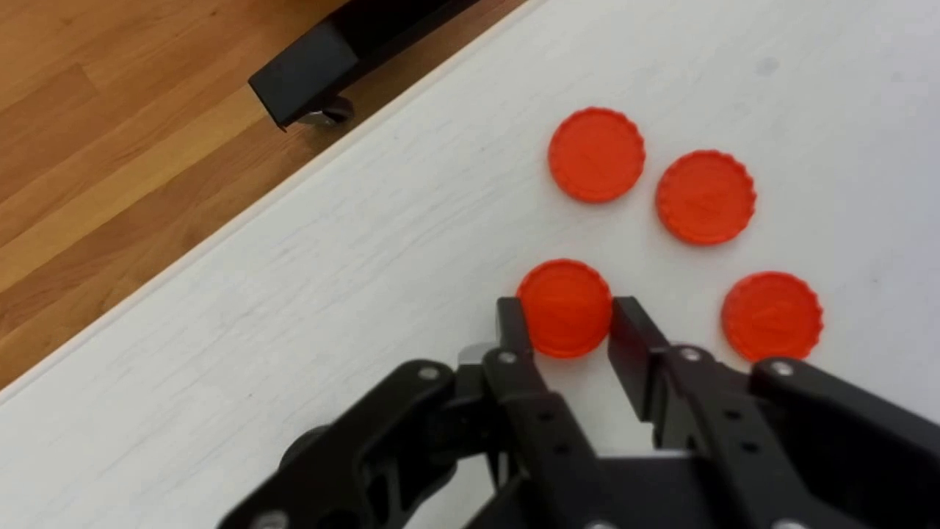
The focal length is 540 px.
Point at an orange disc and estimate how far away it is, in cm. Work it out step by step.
Pixel: (565, 308)
Edge pixels: (553, 260), (583, 356)
Size in pixels = √((583 - 553)² + (356 - 260)²) = 101 px
Real size ≈ 3.2 cm
Distance = focal length · real size / size in pixels = 540 · 3.2 / 101 = 17.1 cm
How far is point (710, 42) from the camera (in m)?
0.182
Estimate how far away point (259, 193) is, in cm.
81.3
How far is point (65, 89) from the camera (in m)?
0.824
